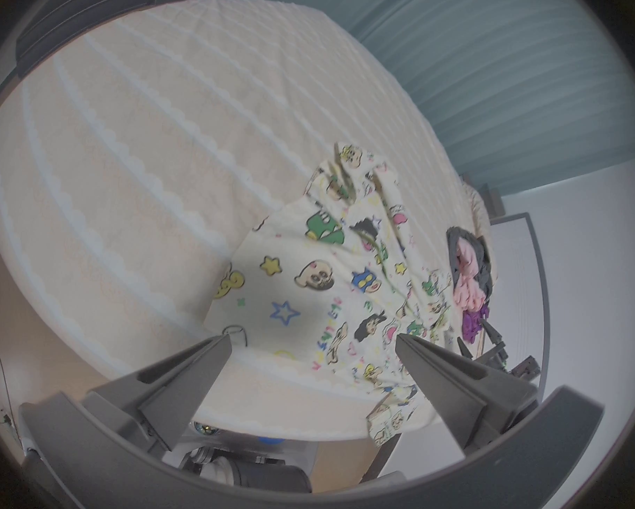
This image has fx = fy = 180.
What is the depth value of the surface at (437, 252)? Roughly 473 mm.
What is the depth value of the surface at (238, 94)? Roughly 190 mm.
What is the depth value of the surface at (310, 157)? Roughly 246 mm.
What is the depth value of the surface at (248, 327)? Roughly 158 mm.
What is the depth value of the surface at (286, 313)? Roughly 174 mm.
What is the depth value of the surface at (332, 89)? Roughly 321 mm.
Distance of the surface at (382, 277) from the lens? Roughly 279 mm.
